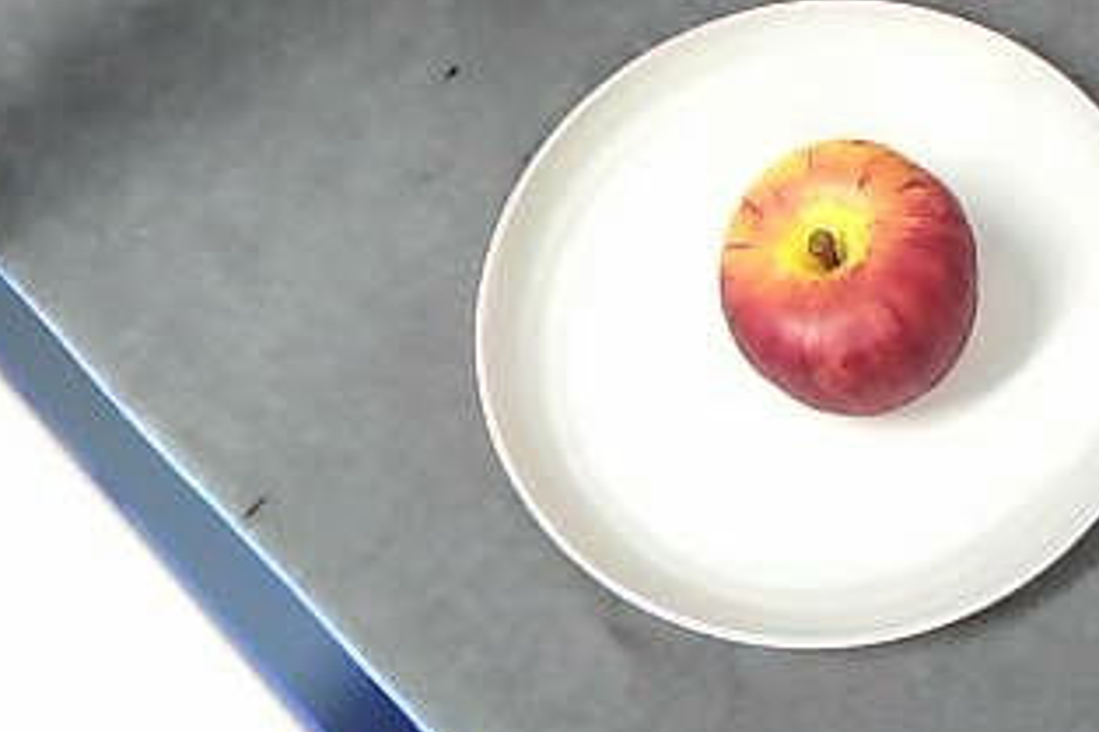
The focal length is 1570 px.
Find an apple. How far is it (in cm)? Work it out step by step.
Pixel: (848, 250)
Edges: (848, 141), (848, 411)
Apparent span = 411 - 141 = 270 px
True span ≈ 7.2 cm
Depth = focal length * true span / apparent span = 1570 * 7.2 / 270 = 41.9 cm
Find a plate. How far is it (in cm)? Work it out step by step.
Pixel: (764, 520)
Edges: (826, 1), (826, 646)
Apparent span = 646 - 1 = 645 px
True span ≈ 19.8 cm
Depth = focal length * true span / apparent span = 1570 * 19.8 / 645 = 48.2 cm
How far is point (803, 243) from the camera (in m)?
0.416
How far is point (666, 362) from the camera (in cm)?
47.4
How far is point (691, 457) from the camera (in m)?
0.465
